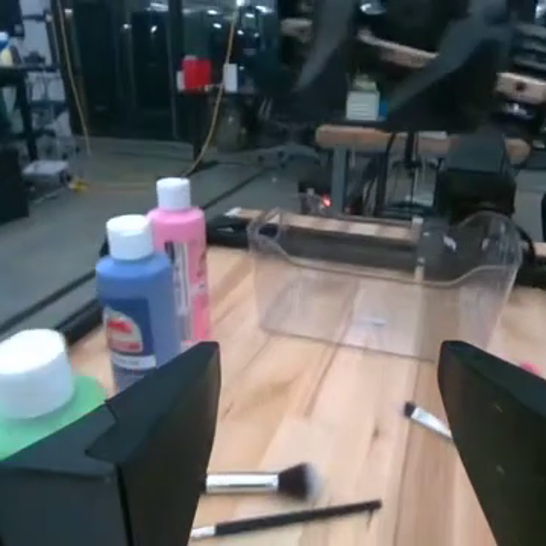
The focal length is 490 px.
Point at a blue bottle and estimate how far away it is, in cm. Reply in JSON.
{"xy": [135, 288], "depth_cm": 30.8}
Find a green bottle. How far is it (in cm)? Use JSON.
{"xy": [41, 396], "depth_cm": 17.5}
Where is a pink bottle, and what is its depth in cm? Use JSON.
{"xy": [176, 219], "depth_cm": 40.5}
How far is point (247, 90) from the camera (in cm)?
400.2
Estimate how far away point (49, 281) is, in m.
2.48
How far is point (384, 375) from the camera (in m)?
0.44
